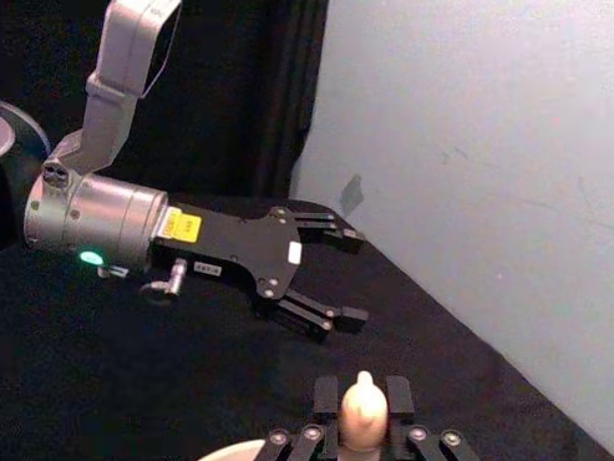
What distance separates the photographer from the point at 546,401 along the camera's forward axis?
45.2cm

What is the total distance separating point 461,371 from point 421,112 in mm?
349

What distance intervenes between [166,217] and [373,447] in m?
0.231

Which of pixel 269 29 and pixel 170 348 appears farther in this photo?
pixel 269 29

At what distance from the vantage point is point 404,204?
0.689m

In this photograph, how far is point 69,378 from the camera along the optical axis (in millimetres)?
375

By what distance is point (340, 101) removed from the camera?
85.1cm

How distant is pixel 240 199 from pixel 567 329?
0.529 metres

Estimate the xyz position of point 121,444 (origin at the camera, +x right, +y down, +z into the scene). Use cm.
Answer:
(-12.3, 14.2, 33.0)

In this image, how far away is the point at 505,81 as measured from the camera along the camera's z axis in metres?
0.527

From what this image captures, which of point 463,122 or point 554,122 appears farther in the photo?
point 463,122

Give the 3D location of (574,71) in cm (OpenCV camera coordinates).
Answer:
(25.5, -15.2, 45.1)

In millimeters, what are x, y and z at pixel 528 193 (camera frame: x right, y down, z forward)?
(232, -39, 499)

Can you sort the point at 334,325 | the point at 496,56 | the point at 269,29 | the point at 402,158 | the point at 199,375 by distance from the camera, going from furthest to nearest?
the point at 269,29, the point at 402,158, the point at 496,56, the point at 199,375, the point at 334,325

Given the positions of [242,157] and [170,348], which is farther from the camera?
[242,157]

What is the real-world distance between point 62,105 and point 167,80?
172mm

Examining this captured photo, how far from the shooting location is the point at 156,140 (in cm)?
90.3

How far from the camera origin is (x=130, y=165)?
0.900m

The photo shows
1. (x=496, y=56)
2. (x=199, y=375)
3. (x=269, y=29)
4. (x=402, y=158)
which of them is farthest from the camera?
(x=269, y=29)

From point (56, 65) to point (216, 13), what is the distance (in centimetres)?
27.1

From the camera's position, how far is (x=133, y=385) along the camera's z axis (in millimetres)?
383

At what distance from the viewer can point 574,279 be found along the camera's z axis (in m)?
0.449

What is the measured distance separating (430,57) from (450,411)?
0.447 meters
